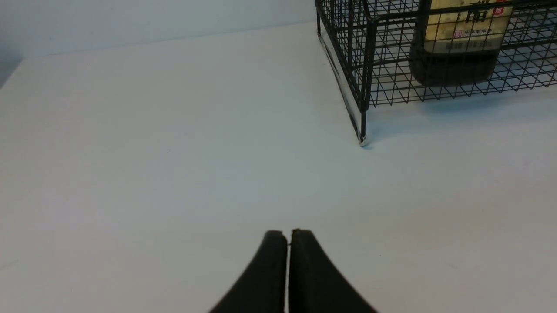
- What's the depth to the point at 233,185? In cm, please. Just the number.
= 33.4
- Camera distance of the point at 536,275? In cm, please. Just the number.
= 25.5
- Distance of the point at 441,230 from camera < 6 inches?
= no
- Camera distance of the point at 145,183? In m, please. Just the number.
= 0.343
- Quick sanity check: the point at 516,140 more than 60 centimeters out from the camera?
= no
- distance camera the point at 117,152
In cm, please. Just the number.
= 37.6
